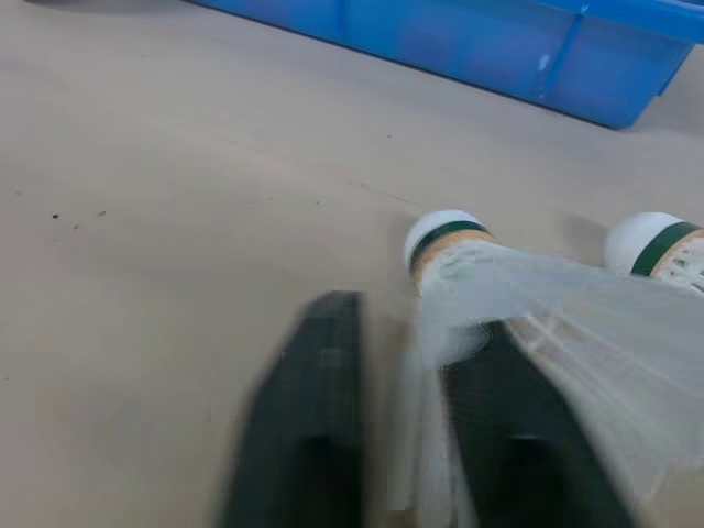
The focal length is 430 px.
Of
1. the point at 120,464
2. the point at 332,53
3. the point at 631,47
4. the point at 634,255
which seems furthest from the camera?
the point at 332,53

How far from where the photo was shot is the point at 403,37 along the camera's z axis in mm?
239

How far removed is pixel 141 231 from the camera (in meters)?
0.135

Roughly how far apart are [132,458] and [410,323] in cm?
7.0

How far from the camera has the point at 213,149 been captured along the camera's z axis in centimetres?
17.3

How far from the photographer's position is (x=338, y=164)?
0.174m

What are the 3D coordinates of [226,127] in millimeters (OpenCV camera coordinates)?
(-56, -59, 186)

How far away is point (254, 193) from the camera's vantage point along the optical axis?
155 millimetres

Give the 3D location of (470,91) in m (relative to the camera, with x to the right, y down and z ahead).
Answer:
(0.063, -0.096, 0.240)

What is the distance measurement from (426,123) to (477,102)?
44mm

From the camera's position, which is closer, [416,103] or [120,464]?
[120,464]

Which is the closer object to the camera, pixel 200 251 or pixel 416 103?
pixel 200 251

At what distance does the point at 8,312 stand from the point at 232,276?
56 mm

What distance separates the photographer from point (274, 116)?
0.648 ft

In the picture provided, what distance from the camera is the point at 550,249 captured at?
0.151m

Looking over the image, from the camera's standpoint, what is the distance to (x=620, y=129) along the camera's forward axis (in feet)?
0.739

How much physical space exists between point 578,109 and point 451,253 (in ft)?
0.531

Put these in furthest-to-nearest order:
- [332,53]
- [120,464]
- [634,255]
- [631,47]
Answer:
1. [332,53]
2. [631,47]
3. [634,255]
4. [120,464]

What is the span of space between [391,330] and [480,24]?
0.182m

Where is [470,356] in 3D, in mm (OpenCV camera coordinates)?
(19, 15, 71)

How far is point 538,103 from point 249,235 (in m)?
0.182

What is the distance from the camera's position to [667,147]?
217mm

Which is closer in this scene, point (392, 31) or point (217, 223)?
point (217, 223)
